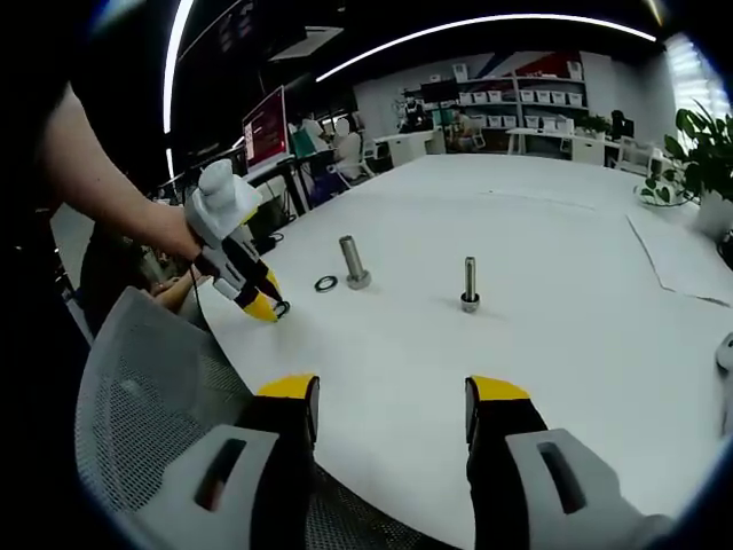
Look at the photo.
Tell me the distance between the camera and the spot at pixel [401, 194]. 634mm
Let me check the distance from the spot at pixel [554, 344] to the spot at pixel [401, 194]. 549mm
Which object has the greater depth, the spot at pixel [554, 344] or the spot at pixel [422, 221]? The spot at pixel [422, 221]
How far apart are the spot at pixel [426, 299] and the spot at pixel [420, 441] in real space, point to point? 160mm
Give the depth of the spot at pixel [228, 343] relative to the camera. 280mm
